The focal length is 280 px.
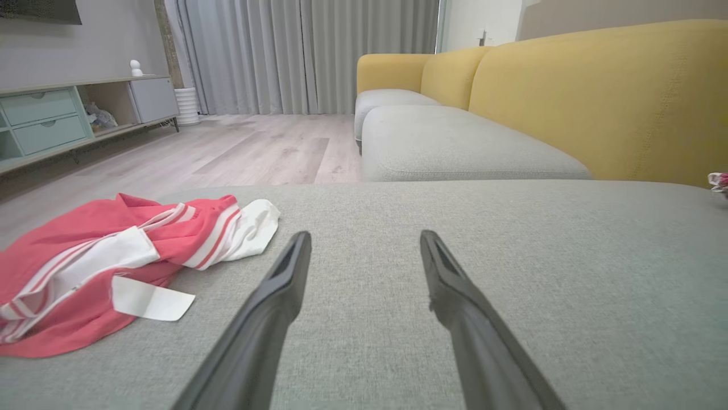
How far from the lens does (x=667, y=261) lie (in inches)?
10.35

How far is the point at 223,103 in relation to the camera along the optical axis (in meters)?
3.486

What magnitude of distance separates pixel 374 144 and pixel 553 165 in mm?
497

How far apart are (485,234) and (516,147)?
1.825ft

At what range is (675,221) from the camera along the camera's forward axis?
338 millimetres

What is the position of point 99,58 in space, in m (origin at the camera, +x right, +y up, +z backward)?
(-2.098, 1.255, -2.077)

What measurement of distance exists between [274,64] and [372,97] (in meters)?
1.925

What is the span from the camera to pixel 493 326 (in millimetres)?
65

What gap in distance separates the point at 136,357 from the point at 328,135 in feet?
7.895

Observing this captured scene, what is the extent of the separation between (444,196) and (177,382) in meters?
0.356

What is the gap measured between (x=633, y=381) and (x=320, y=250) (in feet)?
0.850

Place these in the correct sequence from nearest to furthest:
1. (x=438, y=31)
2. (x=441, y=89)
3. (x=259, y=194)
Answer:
(x=259, y=194) < (x=441, y=89) < (x=438, y=31)

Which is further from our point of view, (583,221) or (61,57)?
(61,57)

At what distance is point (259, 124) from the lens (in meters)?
2.974

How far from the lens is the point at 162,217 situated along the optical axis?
277mm

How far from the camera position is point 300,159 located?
6.023 ft

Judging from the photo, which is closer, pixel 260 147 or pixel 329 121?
pixel 260 147

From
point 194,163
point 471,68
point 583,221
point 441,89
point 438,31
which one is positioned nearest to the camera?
point 583,221

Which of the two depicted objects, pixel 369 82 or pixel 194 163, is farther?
pixel 369 82

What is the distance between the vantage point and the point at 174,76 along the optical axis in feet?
9.028

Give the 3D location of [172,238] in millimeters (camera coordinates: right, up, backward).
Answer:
(-175, -19, -250)

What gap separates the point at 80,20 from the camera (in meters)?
1.833

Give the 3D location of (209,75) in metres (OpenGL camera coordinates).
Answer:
(-1.892, 1.738, -3.338)
